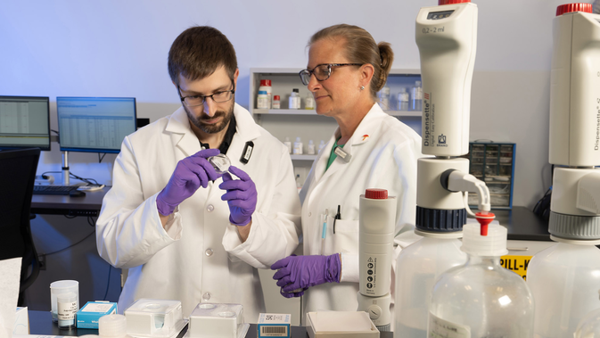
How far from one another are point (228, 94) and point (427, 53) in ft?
3.29

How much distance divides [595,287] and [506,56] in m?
2.94

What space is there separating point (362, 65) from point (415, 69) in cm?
146

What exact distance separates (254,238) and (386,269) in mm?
678

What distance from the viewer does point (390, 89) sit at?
332 cm

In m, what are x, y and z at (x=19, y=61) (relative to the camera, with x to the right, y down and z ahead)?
(-2.01, -0.77, 3.54)

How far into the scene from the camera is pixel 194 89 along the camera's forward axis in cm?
154

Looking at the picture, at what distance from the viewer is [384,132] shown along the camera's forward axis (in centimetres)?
167

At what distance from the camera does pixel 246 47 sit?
3427mm

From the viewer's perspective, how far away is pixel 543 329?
0.66 metres

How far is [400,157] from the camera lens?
1576 millimetres

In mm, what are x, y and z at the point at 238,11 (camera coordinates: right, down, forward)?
(-423, -1083, 3420)

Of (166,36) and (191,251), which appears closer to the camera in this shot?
(191,251)

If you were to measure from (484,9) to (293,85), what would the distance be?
1324 millimetres

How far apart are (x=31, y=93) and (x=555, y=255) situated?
373 centimetres

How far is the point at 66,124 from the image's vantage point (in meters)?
3.32

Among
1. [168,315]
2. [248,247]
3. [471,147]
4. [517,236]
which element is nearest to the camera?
[168,315]

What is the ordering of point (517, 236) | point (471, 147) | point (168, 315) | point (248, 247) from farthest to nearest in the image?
point (471, 147) → point (517, 236) → point (248, 247) → point (168, 315)

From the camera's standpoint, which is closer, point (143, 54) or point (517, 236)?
point (517, 236)

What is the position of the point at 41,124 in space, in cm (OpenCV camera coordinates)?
(-176, -30, 337)

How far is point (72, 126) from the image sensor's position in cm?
332

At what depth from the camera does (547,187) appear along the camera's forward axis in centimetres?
324
